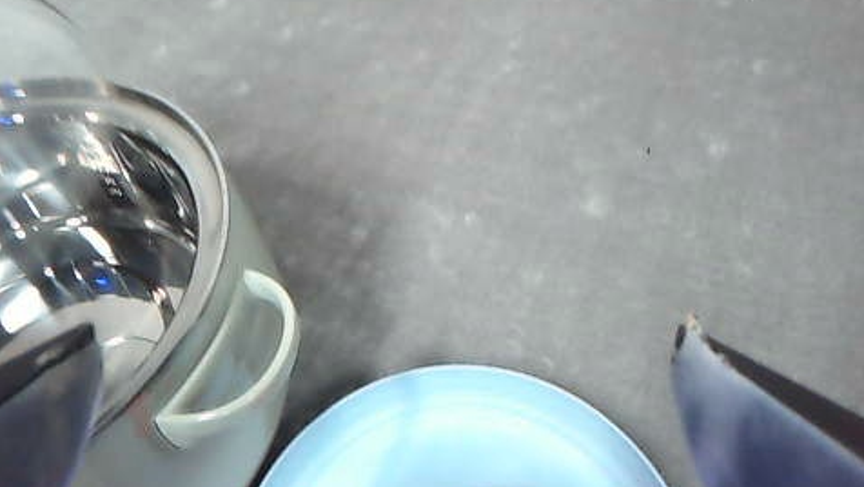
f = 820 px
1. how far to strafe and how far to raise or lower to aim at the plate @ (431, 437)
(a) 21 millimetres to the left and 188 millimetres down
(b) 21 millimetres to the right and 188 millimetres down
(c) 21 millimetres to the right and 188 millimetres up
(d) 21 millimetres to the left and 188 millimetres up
(b) 21 millimetres to the right and 188 millimetres down
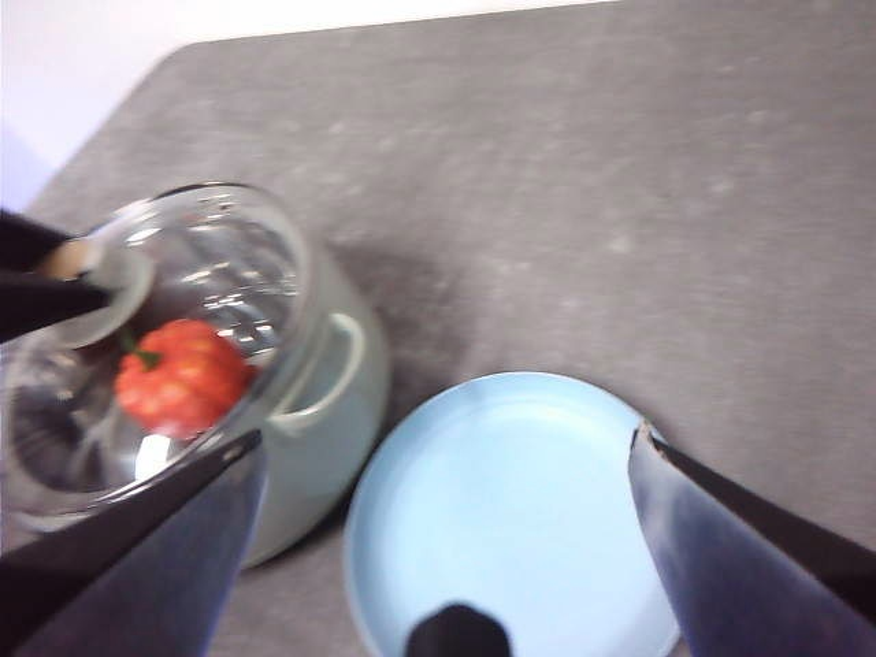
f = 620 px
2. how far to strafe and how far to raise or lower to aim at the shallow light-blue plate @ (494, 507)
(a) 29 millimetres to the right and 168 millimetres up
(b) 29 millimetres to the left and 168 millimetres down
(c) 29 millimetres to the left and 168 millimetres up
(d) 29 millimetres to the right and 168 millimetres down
(d) 29 millimetres to the right and 168 millimetres down
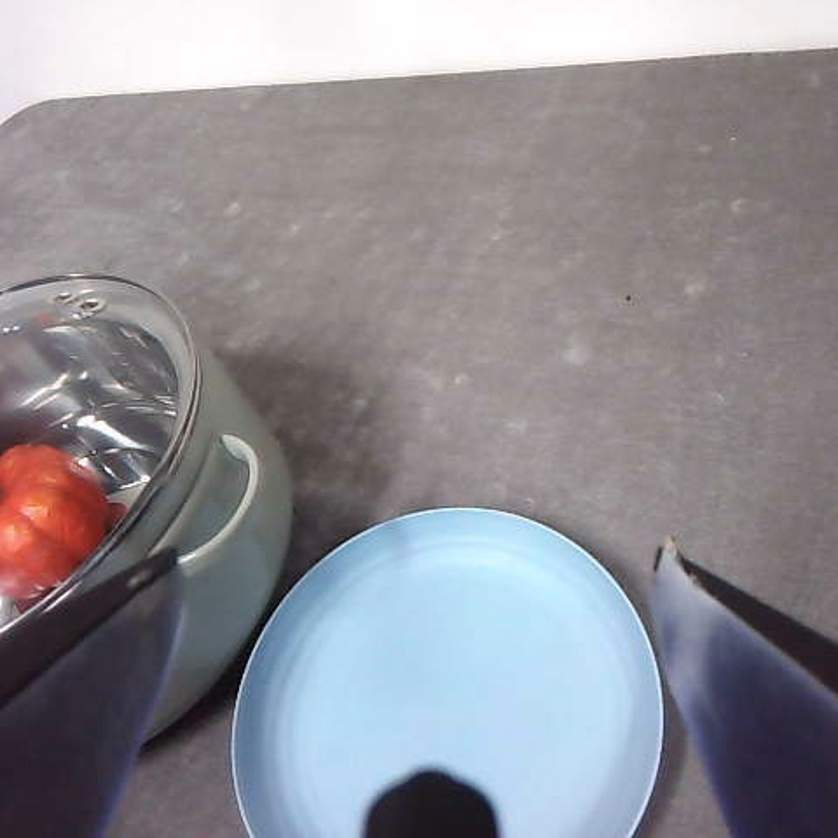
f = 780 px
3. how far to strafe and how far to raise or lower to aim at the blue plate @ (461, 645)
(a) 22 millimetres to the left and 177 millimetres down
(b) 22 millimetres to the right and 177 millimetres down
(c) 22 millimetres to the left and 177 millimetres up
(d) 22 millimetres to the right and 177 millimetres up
(b) 22 millimetres to the right and 177 millimetres down
